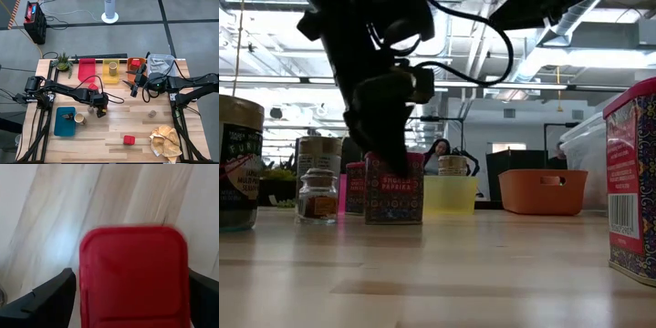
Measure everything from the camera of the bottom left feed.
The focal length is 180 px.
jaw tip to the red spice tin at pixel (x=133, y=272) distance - 2.7cm
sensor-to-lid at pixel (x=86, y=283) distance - 8.4cm
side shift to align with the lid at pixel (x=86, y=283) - left by 2.1cm
